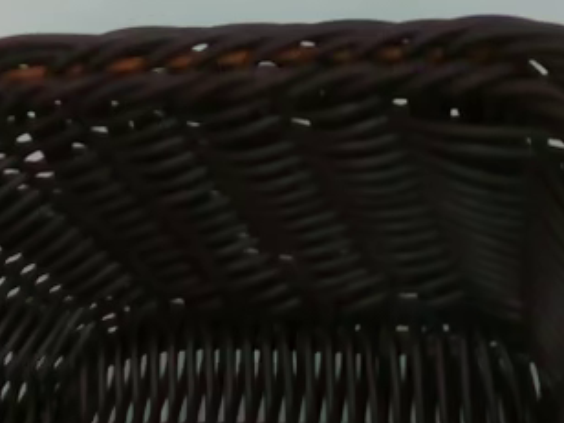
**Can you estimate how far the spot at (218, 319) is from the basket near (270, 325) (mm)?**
16 mm.

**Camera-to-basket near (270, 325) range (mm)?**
344 mm.

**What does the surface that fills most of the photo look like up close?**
It has a woven pattern of ridged strands with small gaps that let light through.

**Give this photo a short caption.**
Inside a dark woven basket

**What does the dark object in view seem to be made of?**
Wicker or a similar rattan-like material

